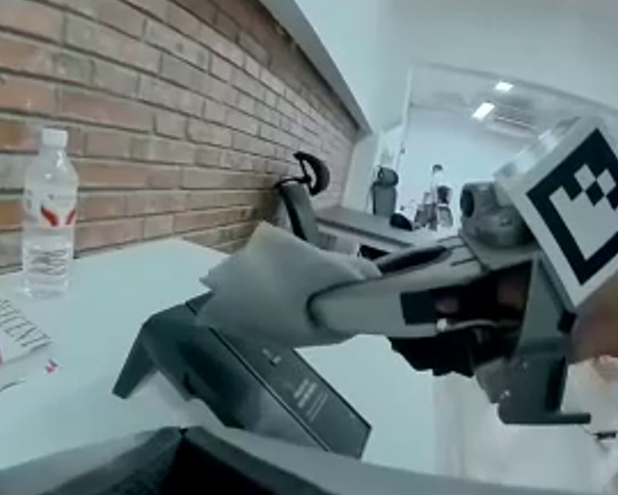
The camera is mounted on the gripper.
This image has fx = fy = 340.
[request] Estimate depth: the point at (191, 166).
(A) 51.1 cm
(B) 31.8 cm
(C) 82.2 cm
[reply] C
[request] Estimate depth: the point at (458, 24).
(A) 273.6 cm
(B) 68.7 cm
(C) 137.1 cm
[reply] A
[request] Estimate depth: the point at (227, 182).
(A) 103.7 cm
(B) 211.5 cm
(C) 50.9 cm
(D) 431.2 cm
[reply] A
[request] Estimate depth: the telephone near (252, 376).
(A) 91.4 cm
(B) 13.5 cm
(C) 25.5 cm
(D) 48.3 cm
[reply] C
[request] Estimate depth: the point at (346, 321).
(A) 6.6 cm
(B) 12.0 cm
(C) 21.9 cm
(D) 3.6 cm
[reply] C
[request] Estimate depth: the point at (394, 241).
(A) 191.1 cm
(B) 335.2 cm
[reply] A
